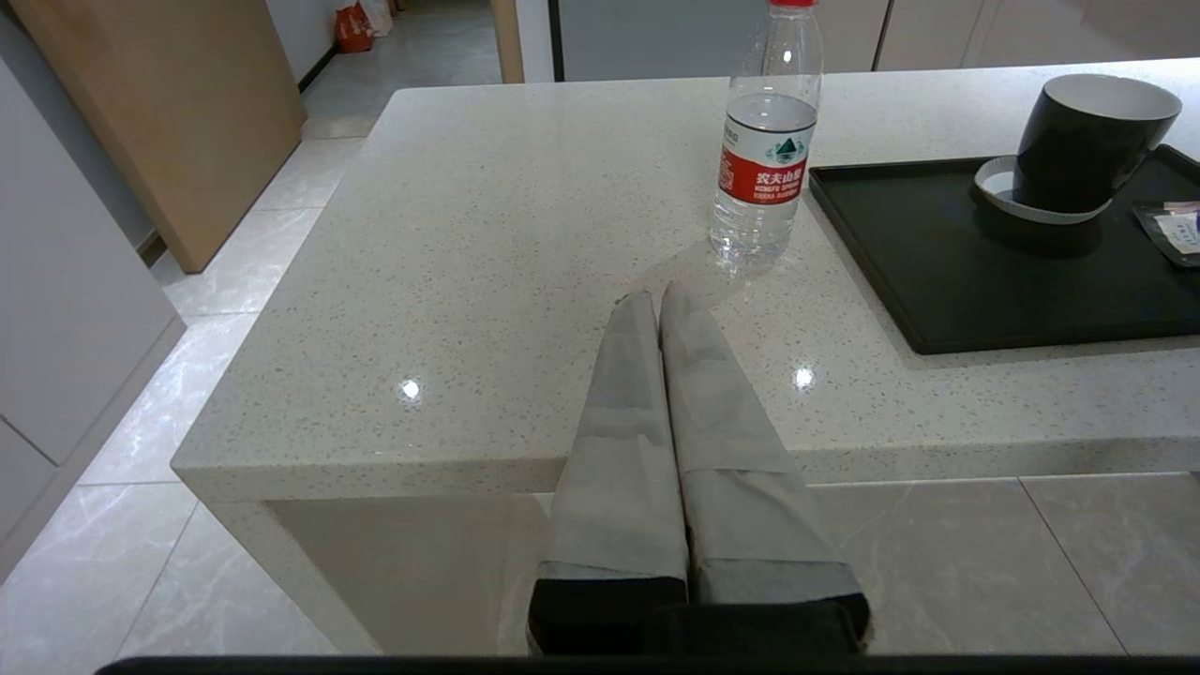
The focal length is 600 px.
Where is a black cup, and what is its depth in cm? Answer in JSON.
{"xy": [1087, 141], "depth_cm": 44.7}
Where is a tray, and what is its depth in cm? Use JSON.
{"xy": [984, 281], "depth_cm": 45.4}
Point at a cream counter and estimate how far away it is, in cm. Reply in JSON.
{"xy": [515, 234], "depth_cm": 53.4}
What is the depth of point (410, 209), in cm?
57.1
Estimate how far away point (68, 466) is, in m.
1.49
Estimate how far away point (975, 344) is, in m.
0.40
